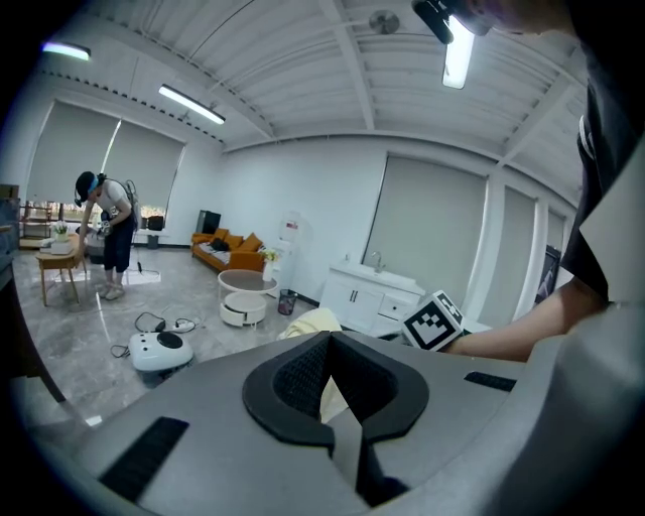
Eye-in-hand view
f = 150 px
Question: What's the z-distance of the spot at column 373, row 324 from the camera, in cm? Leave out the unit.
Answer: 147.1

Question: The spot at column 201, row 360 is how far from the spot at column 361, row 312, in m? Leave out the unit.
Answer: 1.463

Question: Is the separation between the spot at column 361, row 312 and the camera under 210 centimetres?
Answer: yes

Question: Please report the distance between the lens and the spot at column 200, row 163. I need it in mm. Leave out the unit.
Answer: 2694

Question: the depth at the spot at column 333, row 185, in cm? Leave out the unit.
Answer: 214.2

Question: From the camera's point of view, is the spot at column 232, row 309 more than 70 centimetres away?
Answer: yes

